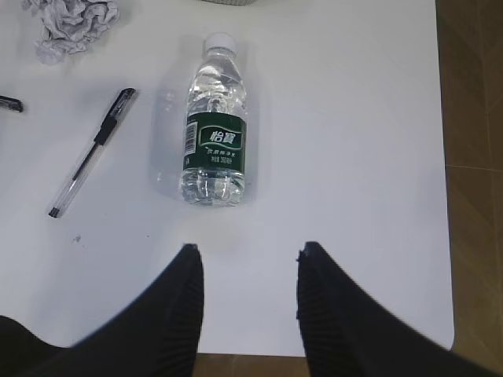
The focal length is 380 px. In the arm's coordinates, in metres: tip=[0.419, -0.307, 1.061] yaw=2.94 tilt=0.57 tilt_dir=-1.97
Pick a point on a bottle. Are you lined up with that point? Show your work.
Bottle: pixel (212, 181)
Spot straight below the gripper: (210, 234)
Offset right in the picture ≈ 0.000 m
Offset up in the picture ≈ 0.050 m
Picture right, in the arm's axes = (cos(yaw), sin(yaw)) = (cos(2.94), sin(2.94)) = (-0.980, 0.200)
Picture up, in the arm's axes = (-sin(yaw), cos(yaw)) = (-0.200, -0.980)
Move = offset right × picture right + offset up × picture up = 0.000 × (-0.980, 0.200) + 0.050 × (-0.200, -0.980) = (-0.010, -0.049) m
Target = tip + move = (0.419, -0.307) + (-0.010, -0.049) = (0.409, -0.356) m
Length of the move = √((-0.010)² + (-0.049)²) = 0.050 m
Lined up (within 0.02 m)? 0.050 ≥ 0.02, so no
